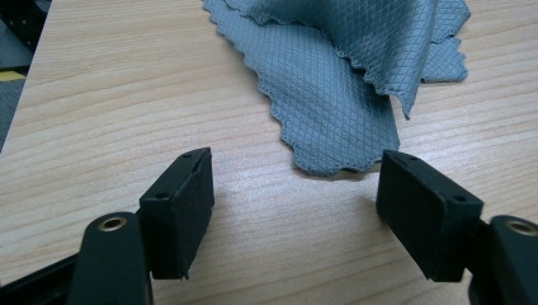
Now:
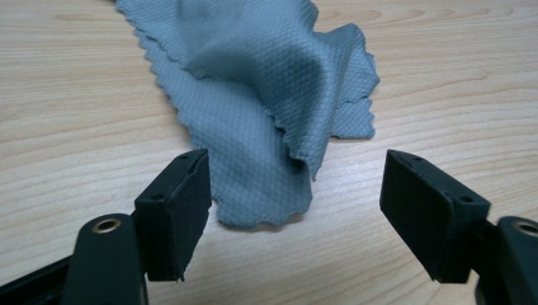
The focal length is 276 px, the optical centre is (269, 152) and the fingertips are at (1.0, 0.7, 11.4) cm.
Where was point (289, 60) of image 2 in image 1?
out of view
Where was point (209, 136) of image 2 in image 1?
[280, 80]
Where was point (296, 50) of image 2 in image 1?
out of view
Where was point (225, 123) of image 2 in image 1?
[296, 66]
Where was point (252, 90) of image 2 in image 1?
[320, 32]
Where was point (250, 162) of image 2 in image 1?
[326, 105]
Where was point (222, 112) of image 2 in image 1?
[291, 55]
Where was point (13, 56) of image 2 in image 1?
[80, 15]
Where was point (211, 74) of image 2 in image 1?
[275, 18]
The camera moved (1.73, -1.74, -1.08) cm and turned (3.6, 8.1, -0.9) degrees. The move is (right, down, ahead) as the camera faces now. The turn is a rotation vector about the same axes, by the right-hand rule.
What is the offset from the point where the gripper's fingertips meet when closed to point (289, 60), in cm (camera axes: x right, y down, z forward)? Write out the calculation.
Same point in image 1: out of view, so can't triangulate
Depth by eye ≈ 13.7 cm
Right of the camera = (x - centre x) × depth / focal length = (289 - 269) × 13.7 / 276 = 1.0 cm
Down from the camera = (y - centre y) × depth / focal length = (60 - 152) × 13.7 / 276 = -4.6 cm
From the fingertips = (right, down, depth) - fingertips = (1.0, -4.6, 13.7) - (1.0, 0.7, 11.4) = (0.0, -5.3, 2.3) cm
Is that point where the fingertips would close? no
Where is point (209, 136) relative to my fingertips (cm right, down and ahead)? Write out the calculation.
Same point in image 1: (280, 80)
Lens distortion: small
With the camera's turn undone = (280, 80) rotated by (-3.6, -8.1, 0.9) degrees = (242, 98)
Parallax in y = 98 - 136 = -38 px
Pixels from centre = 98 - 152 = -54 px
Depth = (focal length × move down - pixels from centre × move ahead) / parallax = (276 × (-1.74) - (-54) × (-1.08)) / (-38) = (-480.24 - 58.32) / (-38) = -538.56 / (-38) = 14.2 cm
Right of the camera = (x - centre x) × depth / focal length = (209 - 269) × 14.2 / 276 = -3.1 cm
Down from the camera = (y - centre y) × depth / focal length = (136 - 152) × 14.2 / 276 = -0.8 cm
From the fingertips = (right, down, depth) - fingertips = (-3.1, -0.8, 14.2) - (1.0, 0.7, 11.4) = (-4.1, -1.5, 2.8) cm
Is that point where the fingertips would close? no
